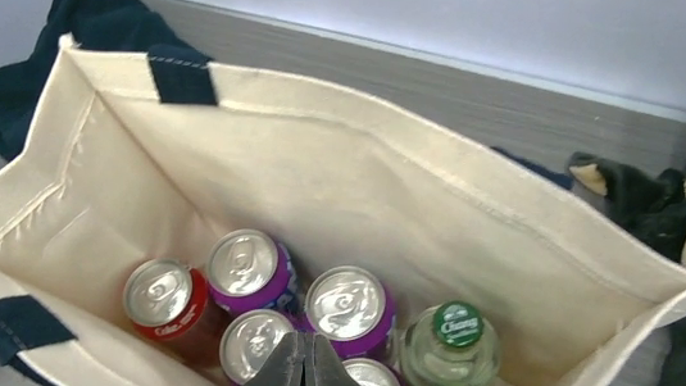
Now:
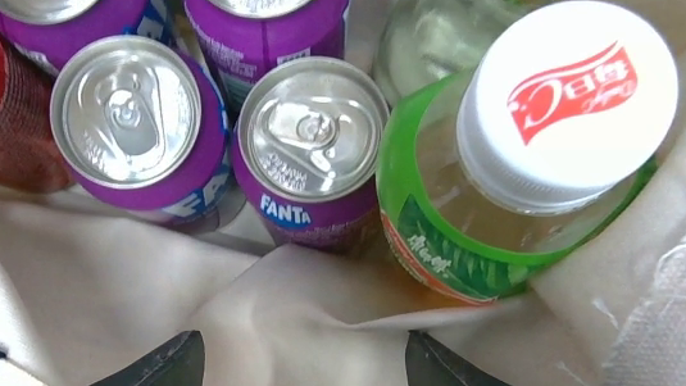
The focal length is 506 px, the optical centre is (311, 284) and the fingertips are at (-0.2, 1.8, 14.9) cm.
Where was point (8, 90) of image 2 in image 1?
[202, 314]
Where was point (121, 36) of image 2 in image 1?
[266, 309]
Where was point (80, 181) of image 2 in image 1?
[222, 371]
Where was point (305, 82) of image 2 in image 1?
[357, 369]
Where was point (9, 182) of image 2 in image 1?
[185, 356]
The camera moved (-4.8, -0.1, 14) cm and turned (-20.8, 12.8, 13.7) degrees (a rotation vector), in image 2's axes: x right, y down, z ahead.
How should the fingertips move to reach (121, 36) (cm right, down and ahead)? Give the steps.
Match in image 1: (266, 309)
Lens distortion: small
Without the rotation = (266, 309) rotated by (20.8, -12.8, -13.7) degrees = (127, 144)
Parallax in y = 144 - 36 = 108 px
Pixels from centre = 144 - 284 = -140 px
Depth = (focal length * move down - pixels from centre * move ahead) / parallax = (506 * (-0.1) - (-140) * 14) / 108 = (-50.6 - (-1960)) / 108 = 1909.4 / 108 = 17.7 cm
Right of the camera = (x - centre x) * depth / focal length = (121 - 311) * 17.7 / 506 = -6.6 cm
Down from the camera = (y - centre y) * depth / focal length = (36 - 284) * 17.7 / 506 = -8.7 cm
Offset = (right, down, depth) - fingertips = (-6.6, -8.7, 17.7) - (-0.2, 1.8, 14.9) = (-6.4, -10.5, 2.8) cm
Would closing now pinch that exact spot? no
